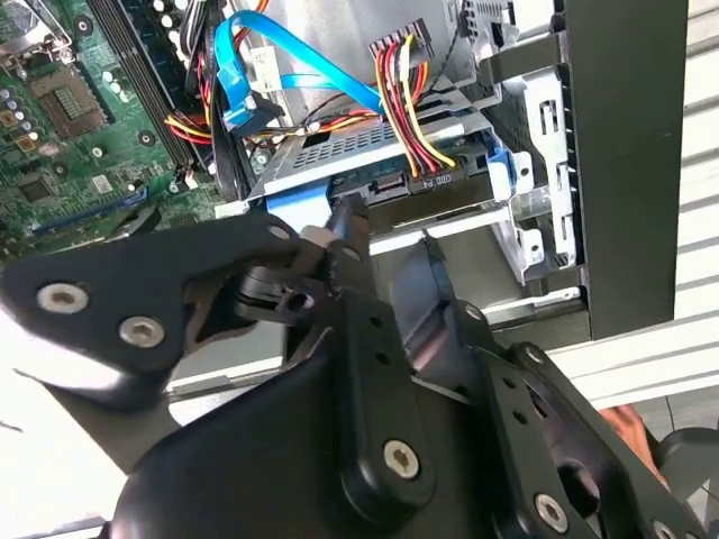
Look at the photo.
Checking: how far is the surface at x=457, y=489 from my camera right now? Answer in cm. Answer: 7.0
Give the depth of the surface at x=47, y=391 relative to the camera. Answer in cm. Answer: 6.0
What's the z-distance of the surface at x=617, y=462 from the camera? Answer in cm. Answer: 8.8
